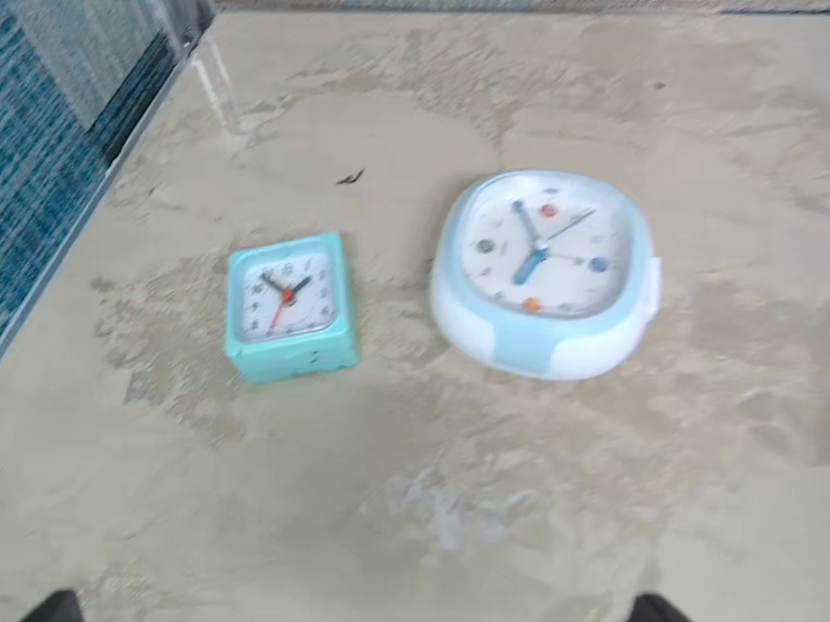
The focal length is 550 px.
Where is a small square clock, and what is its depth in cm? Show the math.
Position in the image: (287, 282)
Opposite edges: (274, 244), (298, 374)
Size in the image = sqrt((298 - 274)**2 + (374 - 244)**2) = 132 px
Actual size ~ 6.3 cm
Distance from the camera = focal length * actual size / size in the image = 550 * 6.3 / 132 = 26.2 cm
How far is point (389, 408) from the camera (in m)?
0.254
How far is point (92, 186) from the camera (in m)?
0.443
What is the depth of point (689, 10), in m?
0.386
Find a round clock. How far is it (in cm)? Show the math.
Position in the image: (547, 265)
Opposite edges: (436, 254), (658, 295)
Size in the image = sqrt((658 - 436)**2 + (295 - 254)**2) = 226 px
Actual size ~ 10.0 cm
Distance from the camera = focal length * actual size / size in the image = 550 * 10.0 / 226 = 24.3 cm
